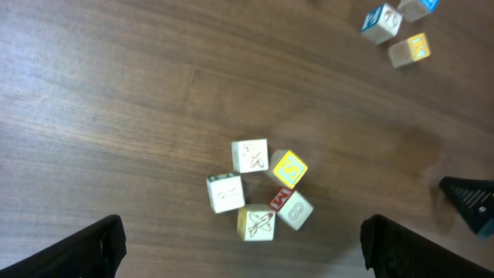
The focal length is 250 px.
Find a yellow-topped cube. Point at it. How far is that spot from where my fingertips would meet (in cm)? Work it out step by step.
Where the fingertips would meet: at (245, 228), depth ≈ 9.5 cm
Yellow-topped cube: at (289, 168), depth ≈ 25.8 cm
Ahead = object depth - fingertip depth = 25.8 - 9.5 = 16.3 cm
Right of the fingertips ≈ 4.3 cm
Down from the fingertips ≈ -0.4 cm
Straight-line distance = sqrt(ahead^2 + right^2 + down^2) = sqrt(16.3^2 + 4.3^2 + (-0.4)^2) = 16.9 cm
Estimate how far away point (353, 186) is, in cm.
31.7
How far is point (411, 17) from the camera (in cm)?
33.8
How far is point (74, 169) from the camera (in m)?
0.229
